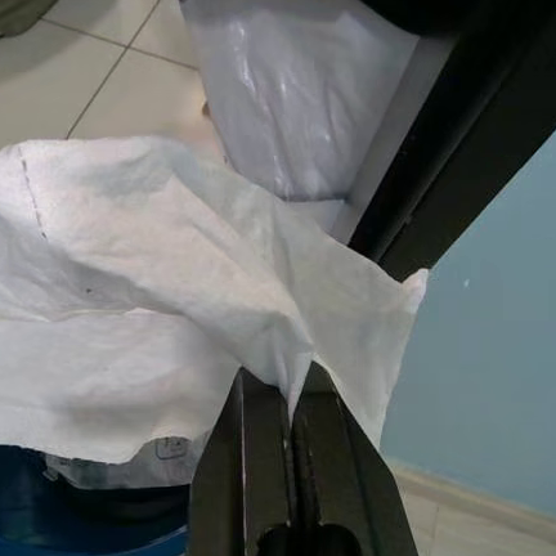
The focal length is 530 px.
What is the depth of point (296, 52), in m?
0.468
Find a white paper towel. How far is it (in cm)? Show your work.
Position in the image: (19, 327)
Endpoints: (125, 460), (191, 151)
Size in the image = sqrt((191 - 125)^2 + (460 - 151)^2) = 316 px
Actual size ≈ 7.2 cm
Distance from the camera = focal length * actual size / size in the image = 530 * 7.2 / 316 = 12.1 cm
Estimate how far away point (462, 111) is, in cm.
18.1
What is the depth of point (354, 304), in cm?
12.9
